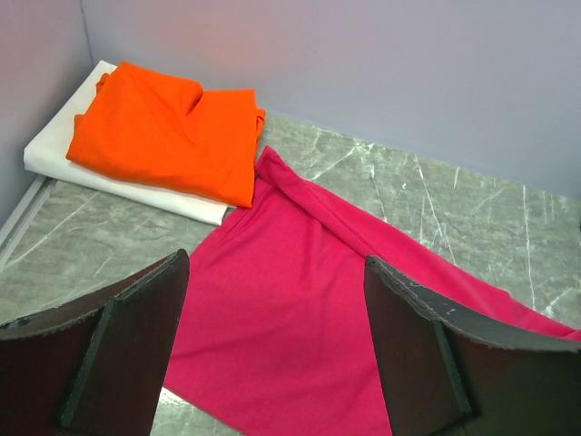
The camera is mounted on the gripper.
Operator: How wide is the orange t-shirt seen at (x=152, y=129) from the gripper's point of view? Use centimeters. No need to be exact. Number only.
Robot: 22
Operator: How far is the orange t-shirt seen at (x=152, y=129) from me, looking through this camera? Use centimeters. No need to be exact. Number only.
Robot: 47
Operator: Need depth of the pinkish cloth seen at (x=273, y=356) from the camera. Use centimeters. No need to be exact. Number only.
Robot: 40
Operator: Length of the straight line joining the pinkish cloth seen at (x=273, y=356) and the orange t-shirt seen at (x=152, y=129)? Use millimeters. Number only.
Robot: 329
